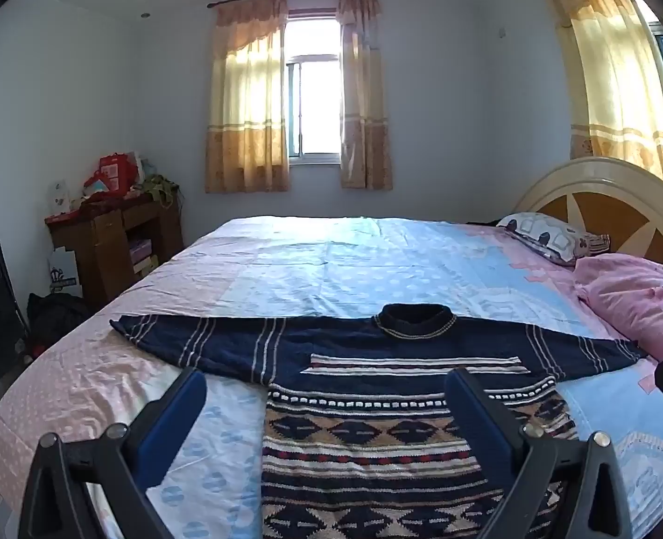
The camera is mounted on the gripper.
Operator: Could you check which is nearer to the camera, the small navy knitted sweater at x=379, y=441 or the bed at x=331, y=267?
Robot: The small navy knitted sweater
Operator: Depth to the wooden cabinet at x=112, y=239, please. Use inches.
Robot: About 59.9 inches
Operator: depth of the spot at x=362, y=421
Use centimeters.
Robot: About 34.7 centimeters
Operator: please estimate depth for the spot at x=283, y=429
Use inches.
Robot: About 13.0 inches
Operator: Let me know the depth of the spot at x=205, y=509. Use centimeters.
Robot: About 21.3 centimeters
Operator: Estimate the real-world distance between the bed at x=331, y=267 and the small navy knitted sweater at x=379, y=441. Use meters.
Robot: About 0.620 meters
